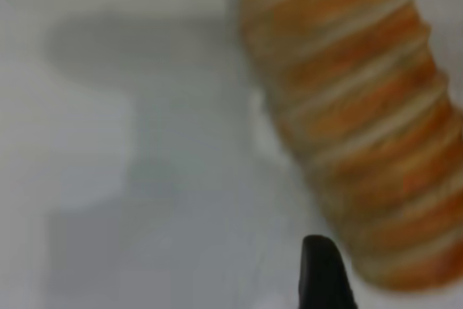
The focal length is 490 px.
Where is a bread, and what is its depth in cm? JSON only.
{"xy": [334, 31], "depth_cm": 17.7}
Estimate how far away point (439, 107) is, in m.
0.186
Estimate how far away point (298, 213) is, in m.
0.223
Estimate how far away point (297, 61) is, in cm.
18.0
